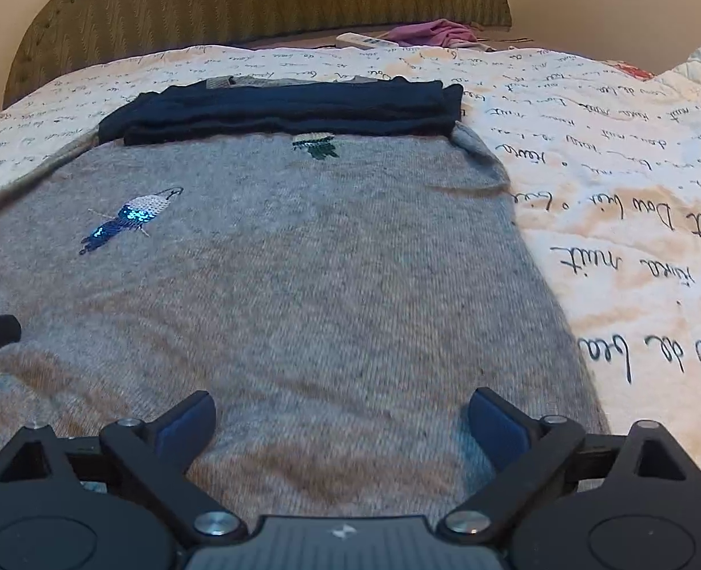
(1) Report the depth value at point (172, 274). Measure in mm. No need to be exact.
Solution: 195
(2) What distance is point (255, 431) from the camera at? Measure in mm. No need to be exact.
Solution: 132
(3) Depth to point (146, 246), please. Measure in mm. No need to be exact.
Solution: 215
